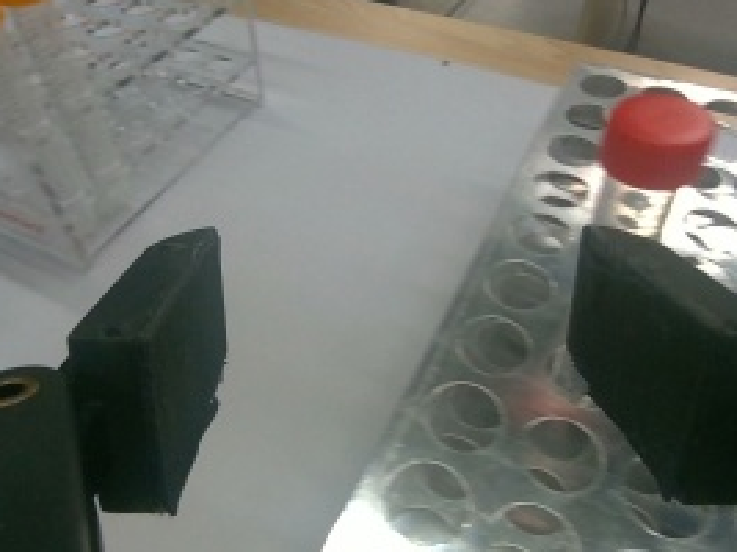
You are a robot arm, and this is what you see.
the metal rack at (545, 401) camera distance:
5.9 in
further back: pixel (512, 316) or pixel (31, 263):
Pixel (31, 263)
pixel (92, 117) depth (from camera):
10.0 in
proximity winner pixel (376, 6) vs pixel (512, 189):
Pixel (512, 189)
